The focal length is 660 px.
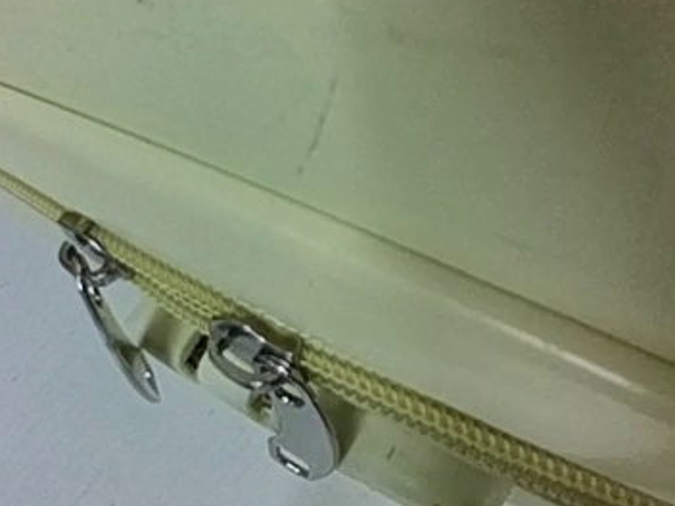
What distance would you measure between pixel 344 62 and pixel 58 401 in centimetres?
21.0

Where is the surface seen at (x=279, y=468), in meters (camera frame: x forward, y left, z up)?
(0.194, 0.017, -0.066)

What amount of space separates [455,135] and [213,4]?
22mm

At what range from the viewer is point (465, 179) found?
4.9cm

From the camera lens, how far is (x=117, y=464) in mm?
202

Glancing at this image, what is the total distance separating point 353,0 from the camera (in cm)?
4.2

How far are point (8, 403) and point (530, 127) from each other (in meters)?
0.233

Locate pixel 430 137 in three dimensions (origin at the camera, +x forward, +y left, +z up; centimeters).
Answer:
(4.8, -0.7, 0.8)

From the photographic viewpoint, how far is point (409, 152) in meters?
0.050

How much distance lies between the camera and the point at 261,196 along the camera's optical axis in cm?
6.5

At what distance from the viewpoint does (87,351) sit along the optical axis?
0.227m

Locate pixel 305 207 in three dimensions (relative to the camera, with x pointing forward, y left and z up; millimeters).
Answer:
(64, 3, 4)

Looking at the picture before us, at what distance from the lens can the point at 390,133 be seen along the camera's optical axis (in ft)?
0.163

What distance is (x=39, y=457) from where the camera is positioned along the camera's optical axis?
0.682 feet

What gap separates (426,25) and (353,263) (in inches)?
1.04

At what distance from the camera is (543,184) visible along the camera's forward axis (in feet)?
0.149

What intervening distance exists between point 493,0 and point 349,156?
2.1 centimetres
